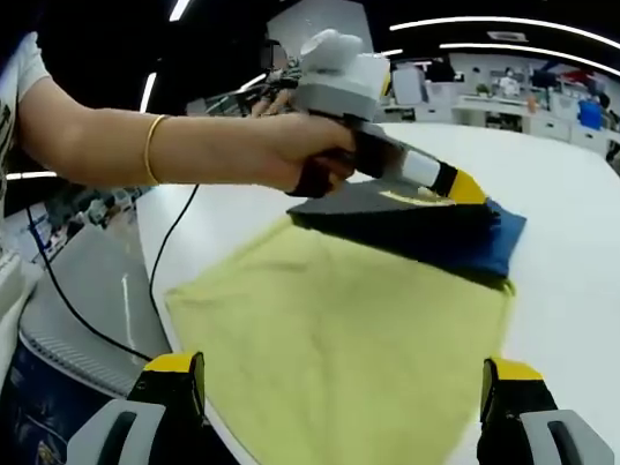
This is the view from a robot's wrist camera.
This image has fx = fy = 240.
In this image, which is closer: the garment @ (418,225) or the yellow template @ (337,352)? The yellow template.
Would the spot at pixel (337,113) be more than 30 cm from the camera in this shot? Nope.
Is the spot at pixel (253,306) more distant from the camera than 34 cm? Nope.
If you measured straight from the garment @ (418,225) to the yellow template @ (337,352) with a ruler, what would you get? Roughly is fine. Approximately 18 cm.
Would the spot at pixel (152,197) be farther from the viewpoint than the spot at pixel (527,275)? Yep.
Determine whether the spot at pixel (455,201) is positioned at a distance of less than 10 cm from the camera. Nope.
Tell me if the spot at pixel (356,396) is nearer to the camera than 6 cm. Nope.
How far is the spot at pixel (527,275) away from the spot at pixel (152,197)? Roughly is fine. Approximately 147 cm.
